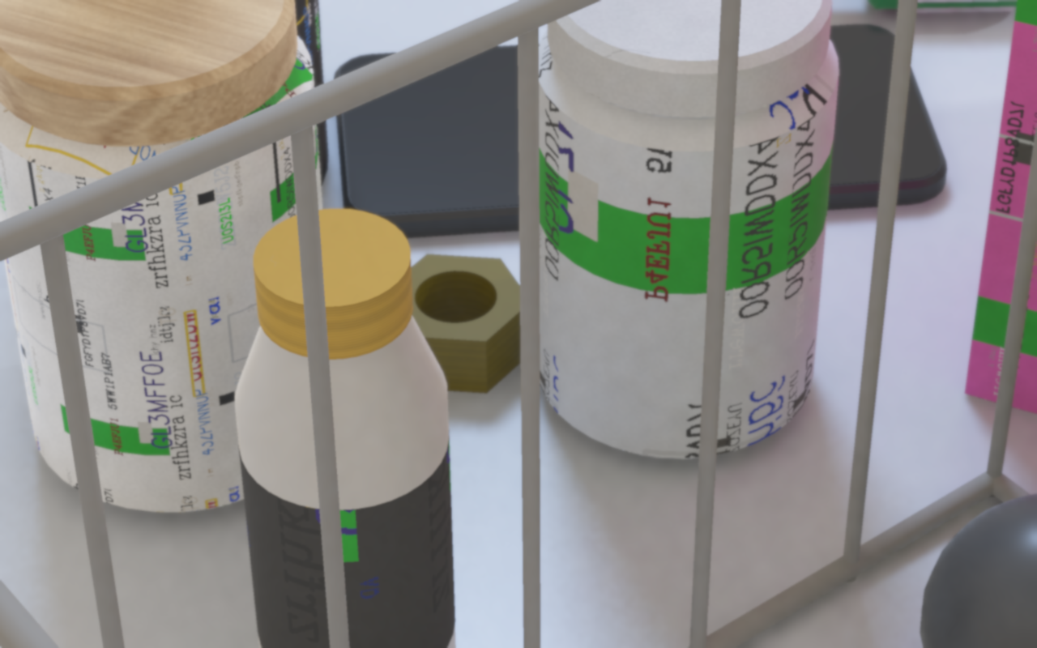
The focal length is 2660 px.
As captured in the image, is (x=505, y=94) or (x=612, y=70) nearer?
(x=612, y=70)

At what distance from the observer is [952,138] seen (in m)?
0.73

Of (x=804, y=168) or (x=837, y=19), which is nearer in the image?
(x=804, y=168)

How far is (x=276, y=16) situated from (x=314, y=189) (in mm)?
140

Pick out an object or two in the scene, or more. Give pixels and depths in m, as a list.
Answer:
- jar (656, 217): 0.577 m

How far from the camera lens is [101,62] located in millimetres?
545

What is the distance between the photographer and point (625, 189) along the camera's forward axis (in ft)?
1.89

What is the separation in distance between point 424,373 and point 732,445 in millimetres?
126

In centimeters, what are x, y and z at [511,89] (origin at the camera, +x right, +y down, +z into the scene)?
(-0.2, -6.5, 73.2)

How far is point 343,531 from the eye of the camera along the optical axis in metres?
0.52

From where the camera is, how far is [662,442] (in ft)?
2.03

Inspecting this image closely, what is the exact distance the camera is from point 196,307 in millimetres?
572

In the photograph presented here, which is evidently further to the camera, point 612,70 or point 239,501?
point 239,501

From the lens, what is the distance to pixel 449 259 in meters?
0.66

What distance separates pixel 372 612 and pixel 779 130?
13.5 cm

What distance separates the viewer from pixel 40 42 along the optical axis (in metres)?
0.55

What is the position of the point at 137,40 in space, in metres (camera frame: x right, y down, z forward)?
(-0.079, -0.059, 0.551)

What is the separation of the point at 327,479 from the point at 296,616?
0.08 m
